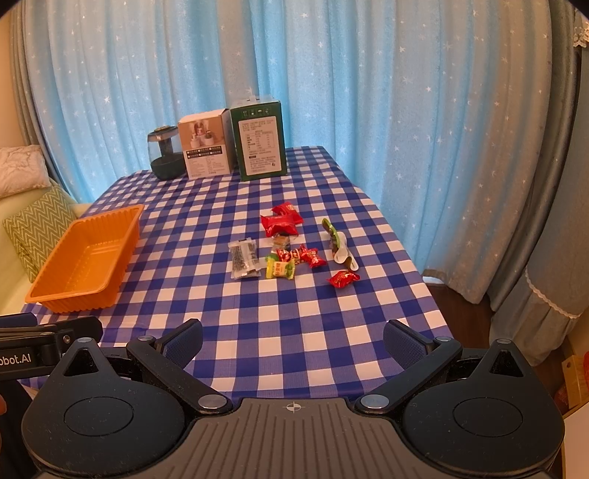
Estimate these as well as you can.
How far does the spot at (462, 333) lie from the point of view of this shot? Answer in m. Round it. 1.12 m.
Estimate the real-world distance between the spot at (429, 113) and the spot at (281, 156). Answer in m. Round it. 0.57 m.
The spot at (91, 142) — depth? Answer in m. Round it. 1.11 m.
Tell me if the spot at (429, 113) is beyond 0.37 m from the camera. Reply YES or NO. YES.
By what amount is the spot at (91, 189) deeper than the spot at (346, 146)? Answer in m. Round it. 0.27 m.
